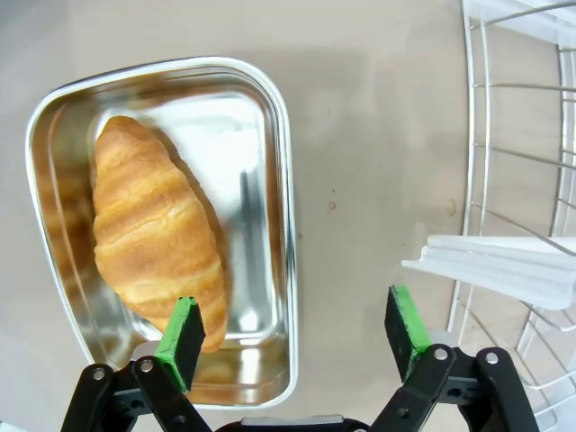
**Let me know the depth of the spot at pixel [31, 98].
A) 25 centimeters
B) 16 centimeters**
B

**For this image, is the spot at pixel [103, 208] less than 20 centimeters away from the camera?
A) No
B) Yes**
B

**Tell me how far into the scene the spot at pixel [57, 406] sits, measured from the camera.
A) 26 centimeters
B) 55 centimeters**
A

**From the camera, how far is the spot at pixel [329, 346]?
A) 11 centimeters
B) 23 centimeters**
B

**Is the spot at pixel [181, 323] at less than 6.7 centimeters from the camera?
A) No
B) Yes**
A

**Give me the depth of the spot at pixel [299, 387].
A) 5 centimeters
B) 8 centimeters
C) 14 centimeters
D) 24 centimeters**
D

